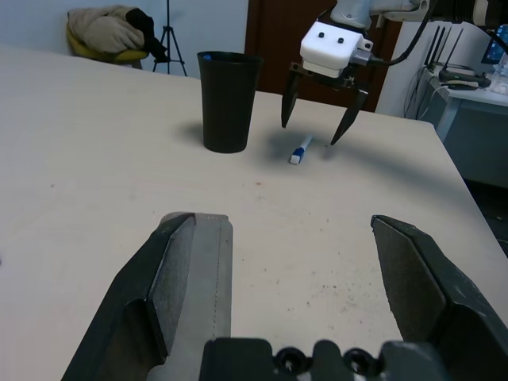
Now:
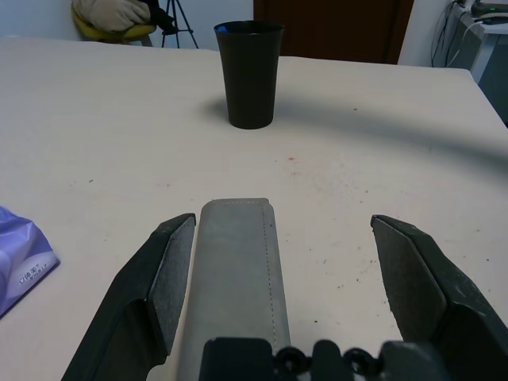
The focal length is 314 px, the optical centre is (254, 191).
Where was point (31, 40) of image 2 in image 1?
[18, 49]
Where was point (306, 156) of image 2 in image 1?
[274, 183]
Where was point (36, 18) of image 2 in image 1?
[28, 31]
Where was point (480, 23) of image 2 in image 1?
[446, 87]
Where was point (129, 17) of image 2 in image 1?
[123, 41]
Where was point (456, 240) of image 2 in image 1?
hidden
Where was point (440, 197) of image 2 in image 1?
hidden
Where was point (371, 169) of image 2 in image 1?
[334, 200]
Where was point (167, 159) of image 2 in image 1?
[136, 172]
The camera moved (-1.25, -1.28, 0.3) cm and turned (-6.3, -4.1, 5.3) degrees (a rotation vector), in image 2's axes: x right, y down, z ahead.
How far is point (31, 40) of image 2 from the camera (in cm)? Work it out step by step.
Match in image 1: (18, 49)
Lens distortion: small
With the camera's turn undone = (18, 49) rotated by (6.3, 4.1, -5.3) degrees = (27, 36)
Parallax in x = 27 - 31 = -4 px, too small to triangulate
Estimated depth: about 84.7 cm
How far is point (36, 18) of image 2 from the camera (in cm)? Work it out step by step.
Match in image 1: (28, 31)
Lens distortion: small
With the camera's turn undone = (28, 31) rotated by (6.3, 4.1, -5.3) degrees = (33, 16)
Parallax in x = 33 - 36 = -3 px, too small to triangulate
Estimated depth: about 132.4 cm
